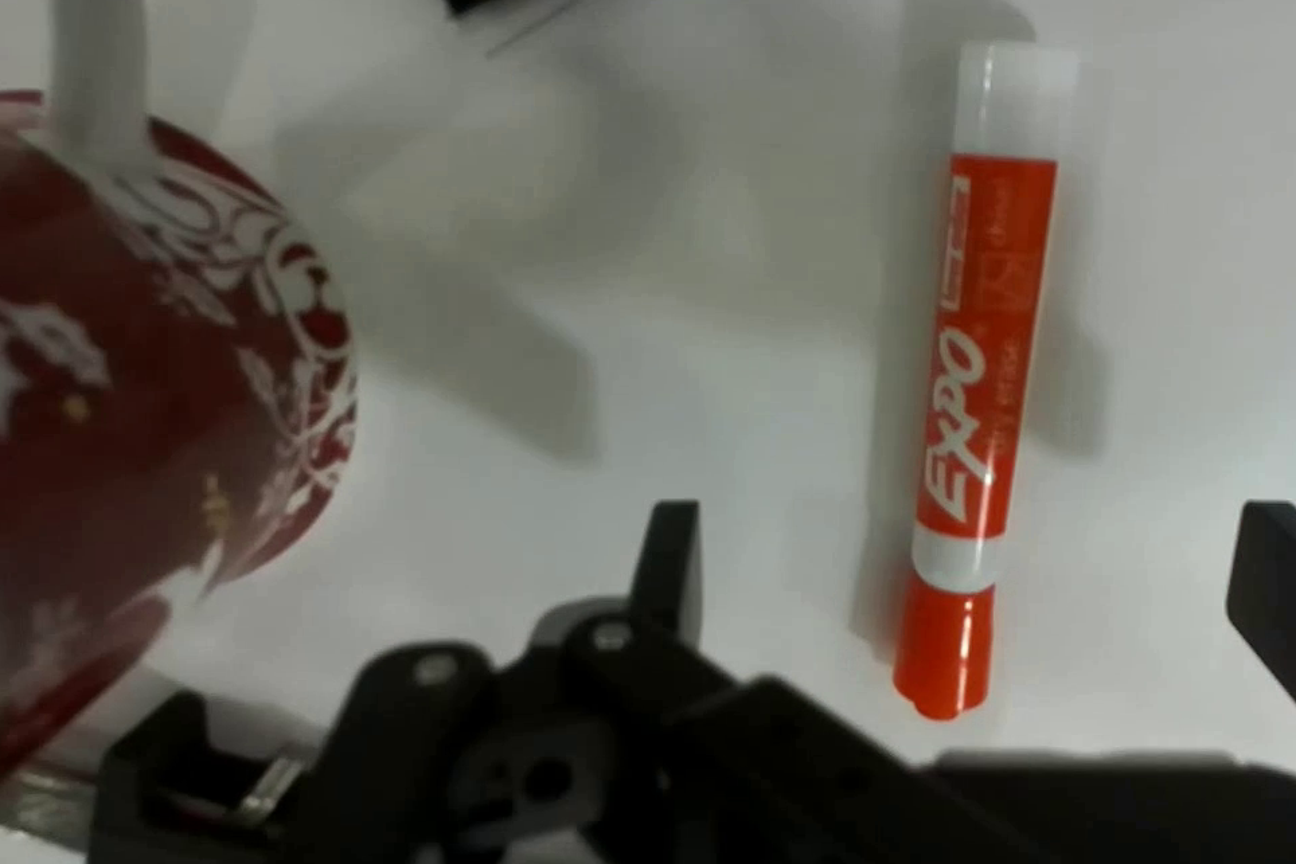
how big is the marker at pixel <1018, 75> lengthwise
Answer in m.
about 0.119 meters
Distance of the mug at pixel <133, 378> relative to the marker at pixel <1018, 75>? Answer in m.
about 0.127 meters
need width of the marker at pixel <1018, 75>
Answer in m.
about 0.016 meters
